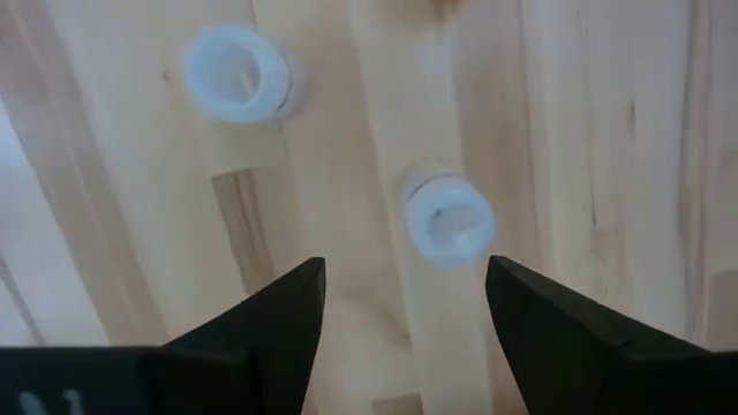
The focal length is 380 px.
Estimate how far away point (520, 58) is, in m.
0.181
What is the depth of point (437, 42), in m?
0.178
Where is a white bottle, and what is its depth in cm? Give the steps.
Location: (242, 75)
Edges: (242, 27), (242, 121)
Apparent size = 121 - 27 = 94 px
True size: about 3.0 cm
Distance = focal length * true size / apparent size = 380 * 3.0 / 94 = 12.1 cm
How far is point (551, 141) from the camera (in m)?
0.192
